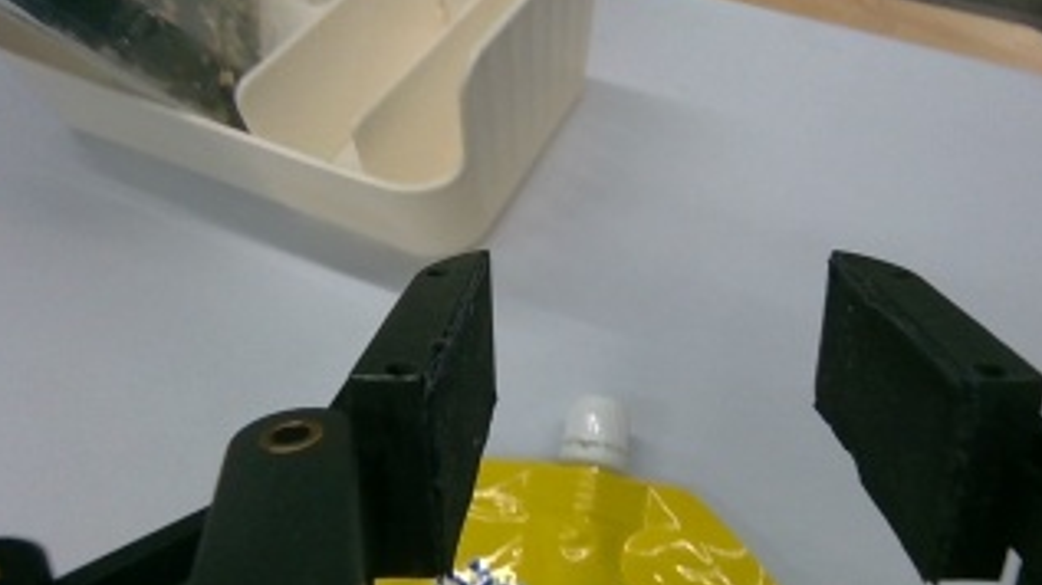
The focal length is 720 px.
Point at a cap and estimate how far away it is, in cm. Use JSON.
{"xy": [593, 425], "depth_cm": 21.2}
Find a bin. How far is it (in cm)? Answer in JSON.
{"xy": [511, 96], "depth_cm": 24.4}
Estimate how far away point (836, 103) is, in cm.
33.3
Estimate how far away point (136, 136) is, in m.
0.28
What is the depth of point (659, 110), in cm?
32.8
